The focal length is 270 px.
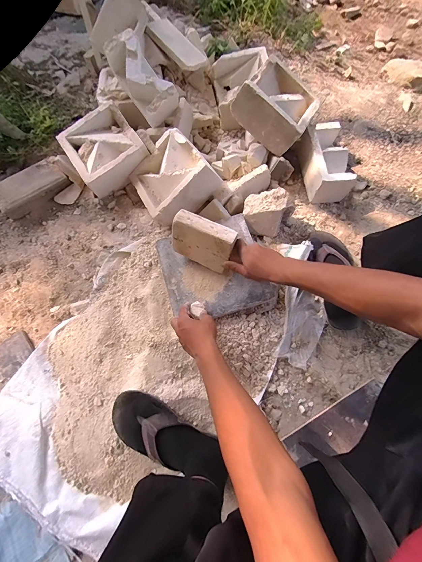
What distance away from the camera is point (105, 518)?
56.1 cm

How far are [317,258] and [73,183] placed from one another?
749 millimetres

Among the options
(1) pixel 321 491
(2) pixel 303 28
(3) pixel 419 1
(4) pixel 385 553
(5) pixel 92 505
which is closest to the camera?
(4) pixel 385 553

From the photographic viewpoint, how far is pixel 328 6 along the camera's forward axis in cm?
142.3

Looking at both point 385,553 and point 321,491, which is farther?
point 321,491

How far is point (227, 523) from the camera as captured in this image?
0.269 m

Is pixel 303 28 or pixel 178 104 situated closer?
pixel 178 104

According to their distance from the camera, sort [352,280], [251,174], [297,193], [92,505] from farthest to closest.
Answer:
[297,193], [251,174], [92,505], [352,280]

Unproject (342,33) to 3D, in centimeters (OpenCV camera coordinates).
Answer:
(67.8, -127.8, 138.3)

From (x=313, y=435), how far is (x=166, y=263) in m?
0.490

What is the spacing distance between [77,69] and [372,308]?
1.339 meters

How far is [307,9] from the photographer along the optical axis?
4.718 feet

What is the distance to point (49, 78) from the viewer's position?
1.037 m

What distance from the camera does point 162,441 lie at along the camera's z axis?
520mm

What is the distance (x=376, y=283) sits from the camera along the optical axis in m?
0.362

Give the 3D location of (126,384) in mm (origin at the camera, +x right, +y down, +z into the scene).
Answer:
(-187, 229, 595)

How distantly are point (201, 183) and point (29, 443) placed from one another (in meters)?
0.739

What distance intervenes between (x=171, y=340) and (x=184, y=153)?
0.501 m

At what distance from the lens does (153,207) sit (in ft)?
2.415

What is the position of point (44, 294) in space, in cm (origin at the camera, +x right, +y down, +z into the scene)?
(-46.5, 3.9, 75.2)

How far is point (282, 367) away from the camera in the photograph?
655mm

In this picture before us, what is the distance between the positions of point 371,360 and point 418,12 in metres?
1.875

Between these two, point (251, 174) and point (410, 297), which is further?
point (251, 174)
